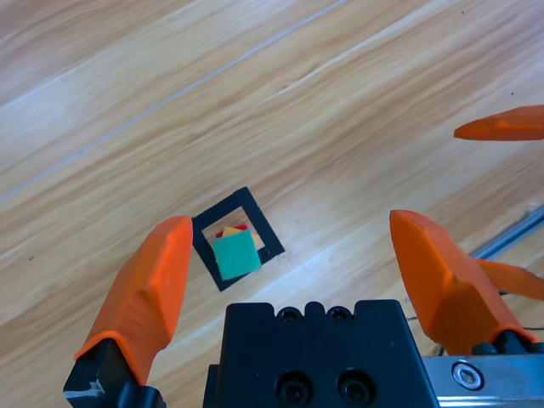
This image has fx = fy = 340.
**Question:** Range to the surface at x=416, y=250? Measure in m.
**Answer:** Looks like 0.114 m.

**Question:** What's the distance to the green cube located at x=235, y=257 from the camera position? Measure in m.
**Answer:** 0.328 m from the camera.

**Question:** How far is it from the green cube located at x=235, y=257 over to the surface at x=155, y=206? Measure in m.
**Answer:** About 0.174 m.

**Question:** Report the depth value at the surface at x=75, y=137. Measure in m.
**Answer:** The camera is 0.442 m from the surface at x=75, y=137.

**Question:** Does the gap between the lens and the surface at x=488, y=329 exceed 0.064 m?
**Answer:** yes

**Question:** Which is farther from the spot the photo was taken from, the surface at x=396, y=148 or the surface at x=461, y=309?
**Answer:** Looks like the surface at x=396, y=148.

**Question:** Give me the depth of the surface at x=484, y=183. Measure in m.
**Answer:** Depth: 0.470 m.

**Question:** Tell me if the surface at x=155, y=206 is nearer to the camera than 0.7 m.
**Answer:** yes

